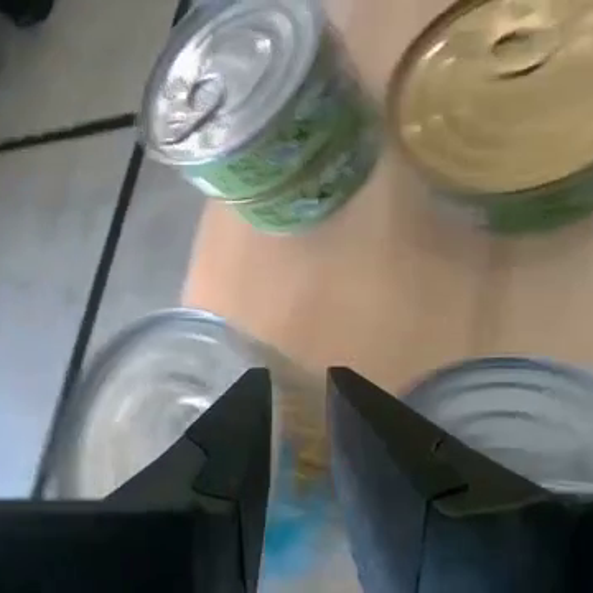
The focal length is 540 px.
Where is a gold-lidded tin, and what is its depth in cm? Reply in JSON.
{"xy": [532, 81], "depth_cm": 16.7}
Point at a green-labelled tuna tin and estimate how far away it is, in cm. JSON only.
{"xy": [254, 96], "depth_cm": 18.7}
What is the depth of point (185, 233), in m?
1.797
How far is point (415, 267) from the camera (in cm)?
20.4
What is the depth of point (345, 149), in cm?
21.2
